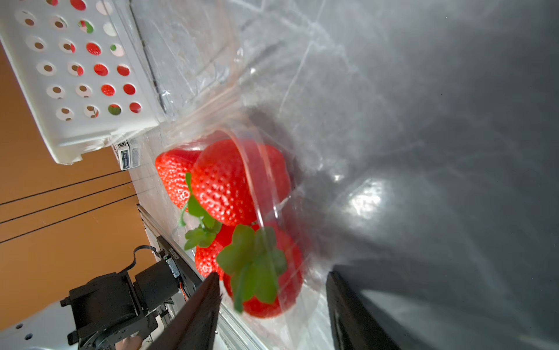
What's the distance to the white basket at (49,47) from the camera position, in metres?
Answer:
0.139
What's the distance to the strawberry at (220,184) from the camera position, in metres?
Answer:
0.084
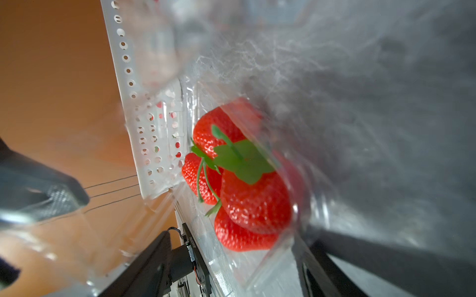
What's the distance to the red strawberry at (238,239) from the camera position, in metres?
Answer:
0.097
